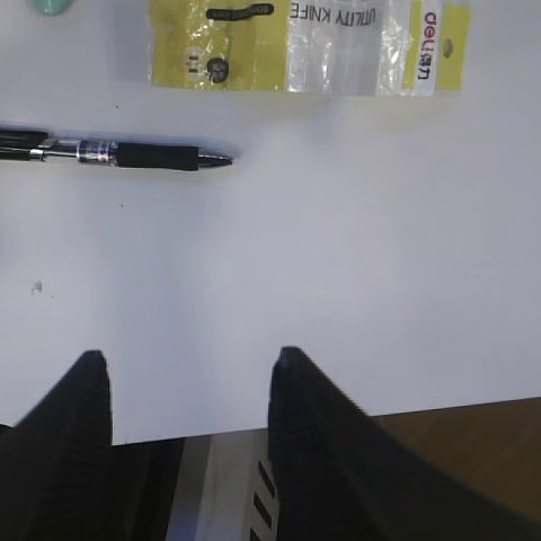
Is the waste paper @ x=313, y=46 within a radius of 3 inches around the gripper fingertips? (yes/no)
No.

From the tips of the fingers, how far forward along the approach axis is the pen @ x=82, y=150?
6.2 inches forward.

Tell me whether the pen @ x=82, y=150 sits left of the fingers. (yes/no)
Yes.

